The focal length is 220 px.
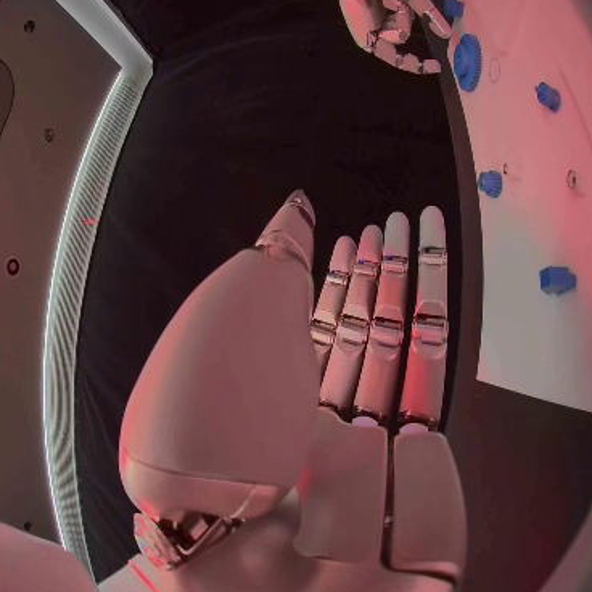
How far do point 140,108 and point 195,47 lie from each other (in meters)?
0.50

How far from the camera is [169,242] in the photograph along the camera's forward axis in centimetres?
74.9

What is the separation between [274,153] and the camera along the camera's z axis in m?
0.69

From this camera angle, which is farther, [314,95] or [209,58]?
[209,58]

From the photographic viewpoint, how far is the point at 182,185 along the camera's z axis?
0.77 metres

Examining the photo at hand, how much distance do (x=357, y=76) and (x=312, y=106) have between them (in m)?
0.21

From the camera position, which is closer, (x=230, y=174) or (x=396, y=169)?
(x=396, y=169)

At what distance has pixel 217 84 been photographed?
2.709 feet

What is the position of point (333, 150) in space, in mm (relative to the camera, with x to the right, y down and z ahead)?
(129, -372, 641)

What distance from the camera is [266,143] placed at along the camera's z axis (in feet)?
2.31

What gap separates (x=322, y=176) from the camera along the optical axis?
0.64m

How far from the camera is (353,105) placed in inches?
25.35

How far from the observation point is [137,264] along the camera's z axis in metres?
0.78

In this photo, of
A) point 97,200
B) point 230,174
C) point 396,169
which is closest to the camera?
point 396,169

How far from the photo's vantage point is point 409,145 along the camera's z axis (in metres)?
0.58

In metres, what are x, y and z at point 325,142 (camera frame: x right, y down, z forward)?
(0.106, -0.403, 0.651)

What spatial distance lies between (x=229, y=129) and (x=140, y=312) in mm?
706

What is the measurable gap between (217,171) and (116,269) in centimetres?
63.6

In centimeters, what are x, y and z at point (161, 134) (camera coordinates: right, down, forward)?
(-69.1, -67.7, 87.6)

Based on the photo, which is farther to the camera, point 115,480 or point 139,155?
point 139,155

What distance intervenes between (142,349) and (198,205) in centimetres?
51.1

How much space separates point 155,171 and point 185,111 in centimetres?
29.7

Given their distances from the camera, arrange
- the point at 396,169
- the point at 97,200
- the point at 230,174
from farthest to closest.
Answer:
1. the point at 97,200
2. the point at 230,174
3. the point at 396,169
